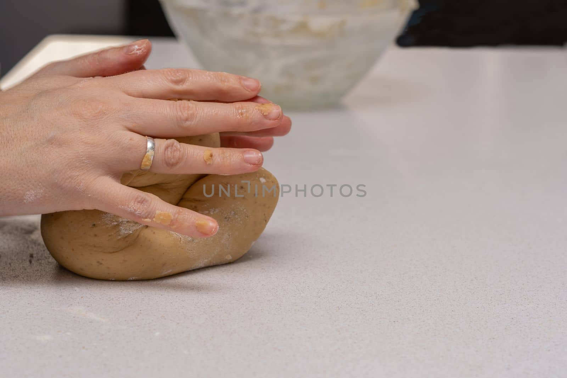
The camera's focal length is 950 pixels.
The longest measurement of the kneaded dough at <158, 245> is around 0.137 m.
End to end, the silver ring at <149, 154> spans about 0.018 m.
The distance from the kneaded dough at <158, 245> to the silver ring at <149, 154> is 0.058 m.
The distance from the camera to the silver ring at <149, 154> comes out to 0.525 m.
